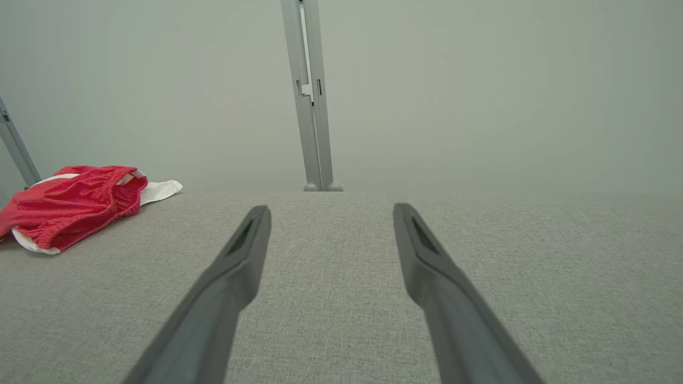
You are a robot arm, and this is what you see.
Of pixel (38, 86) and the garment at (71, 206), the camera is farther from pixel (38, 86).
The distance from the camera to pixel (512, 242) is 33.8 cm.
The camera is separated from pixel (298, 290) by 28.8 cm.
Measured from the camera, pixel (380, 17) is 62.5 cm away.
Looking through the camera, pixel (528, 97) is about 64.8 cm away.
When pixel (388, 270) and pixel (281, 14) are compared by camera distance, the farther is pixel (281, 14).
